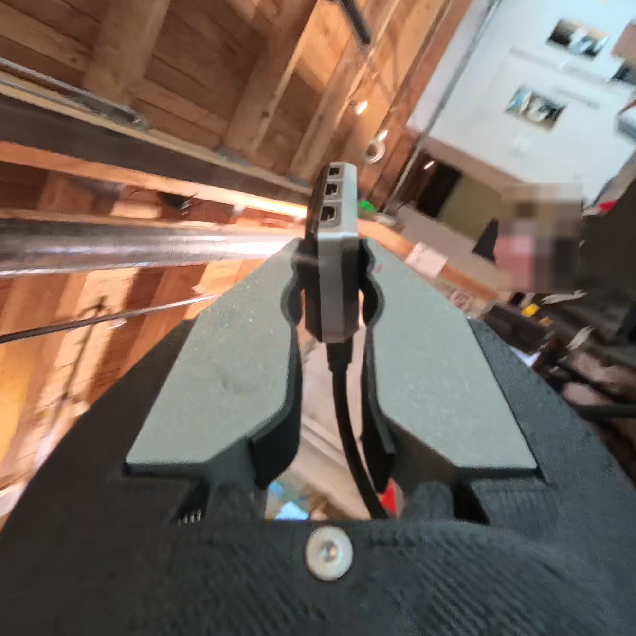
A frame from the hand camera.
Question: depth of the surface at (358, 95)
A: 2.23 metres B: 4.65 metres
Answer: B

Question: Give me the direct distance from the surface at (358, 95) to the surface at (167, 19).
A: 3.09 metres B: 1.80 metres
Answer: A

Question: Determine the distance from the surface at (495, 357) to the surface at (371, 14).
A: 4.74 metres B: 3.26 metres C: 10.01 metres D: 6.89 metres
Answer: A

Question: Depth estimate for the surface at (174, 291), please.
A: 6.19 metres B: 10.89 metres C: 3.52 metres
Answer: C

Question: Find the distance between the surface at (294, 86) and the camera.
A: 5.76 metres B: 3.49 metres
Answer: B

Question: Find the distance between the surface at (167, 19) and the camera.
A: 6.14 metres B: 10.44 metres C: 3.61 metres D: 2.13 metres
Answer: D

